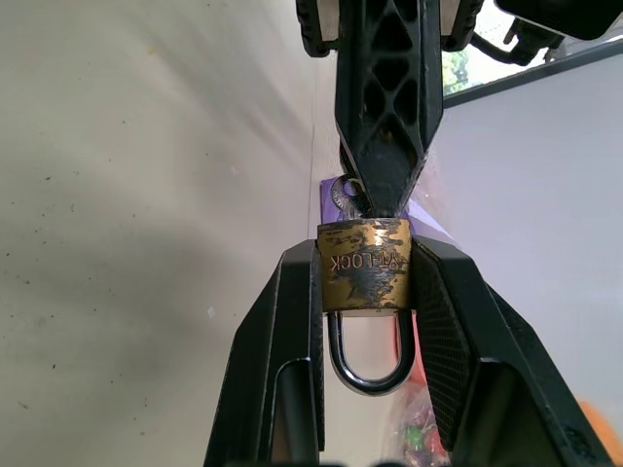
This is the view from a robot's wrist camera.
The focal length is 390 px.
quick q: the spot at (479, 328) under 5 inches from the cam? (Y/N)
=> Y
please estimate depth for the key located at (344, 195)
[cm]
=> Around 11 centimeters
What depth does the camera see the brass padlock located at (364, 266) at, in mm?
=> Around 90 millimeters
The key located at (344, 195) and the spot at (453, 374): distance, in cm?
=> Around 6 centimeters
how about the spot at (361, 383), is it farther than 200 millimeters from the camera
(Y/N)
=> N
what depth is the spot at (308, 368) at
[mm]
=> Around 61 millimeters
